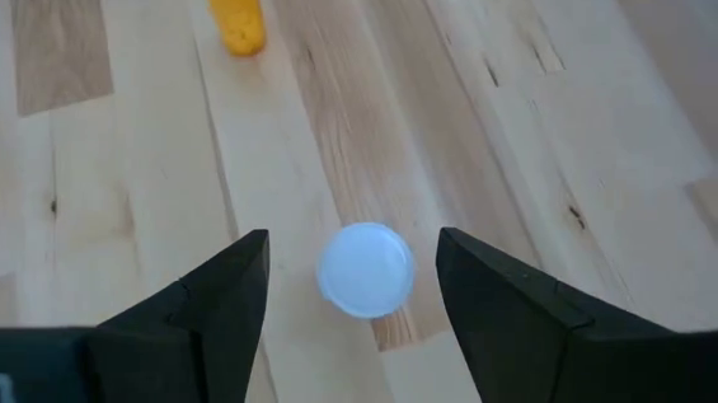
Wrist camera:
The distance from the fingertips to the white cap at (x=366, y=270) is 0.9 cm.
